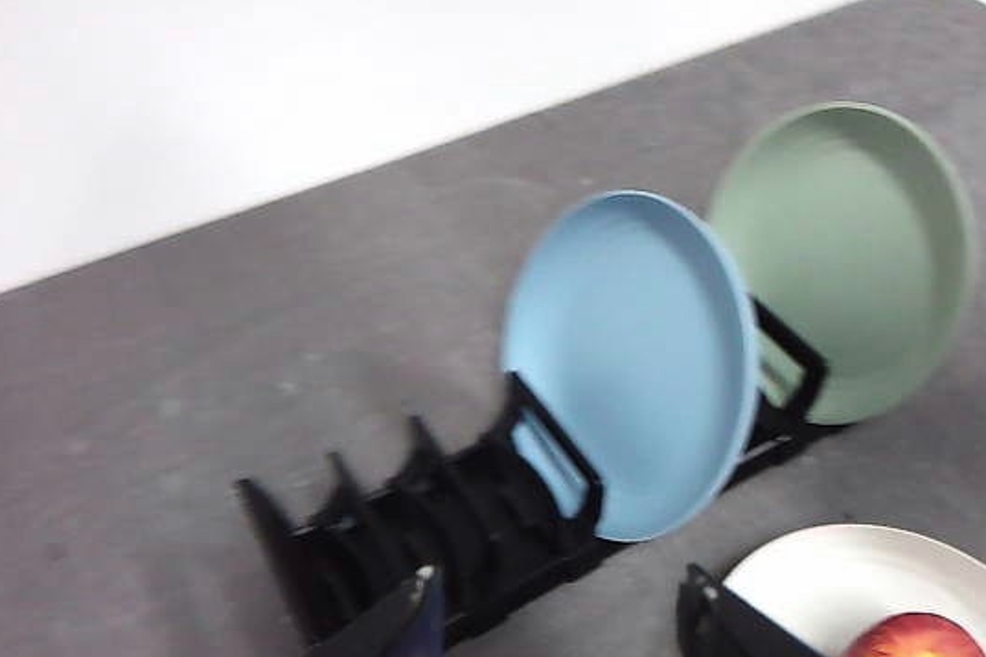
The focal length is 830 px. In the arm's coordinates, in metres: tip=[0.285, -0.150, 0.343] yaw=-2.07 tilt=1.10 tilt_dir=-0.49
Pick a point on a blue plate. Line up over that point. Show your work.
Blue plate: at (631, 332)
Spot straight below the gripper: below the image
Gap right in the image ≈ 0.038 m
Gap up in the image ≈ 0.319 m
Image right, in the arm's axes = (cos(yaw), sin(yaw)) = (cos(-2.07), sin(-2.07)) = (-0.479, -0.878)
Image up, in the arm's axes = (-sin(yaw), cos(yaw)) = (0.878, -0.479)
Move = gap right × image right + gap up × image up = 0.038 × (-0.479, -0.878) + 0.319 × (0.878, -0.479) = (0.262, -0.186) m
New position = tip + move = (0.285, -0.150) + (0.262, -0.186) = (0.547, -0.336) m
Distance to move = √(0.262² + (-0.186)²) = 0.321 m
Lined up before moving (within 0.02 m)? 0.321 ≥ 0.02, so no
